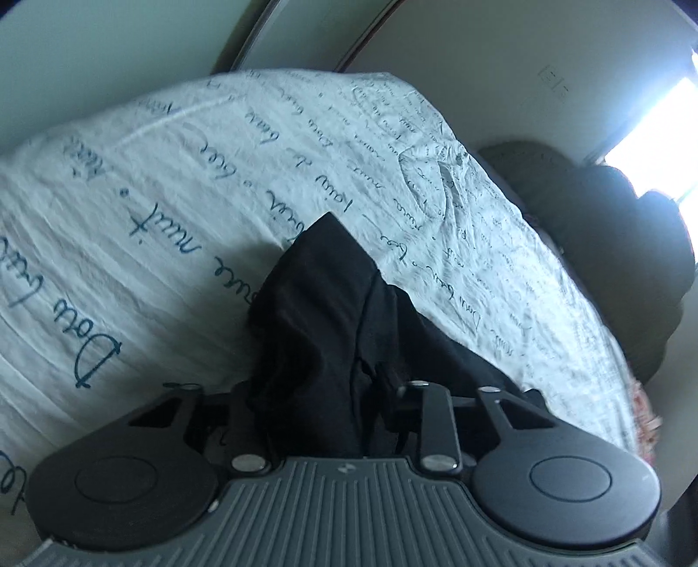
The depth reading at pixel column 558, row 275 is 717mm.
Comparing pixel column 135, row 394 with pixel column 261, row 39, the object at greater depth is pixel column 261, row 39.
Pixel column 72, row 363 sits 83mm from the camera.
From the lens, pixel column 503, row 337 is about 323mm away.
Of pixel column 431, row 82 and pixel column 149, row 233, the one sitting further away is pixel column 431, row 82.
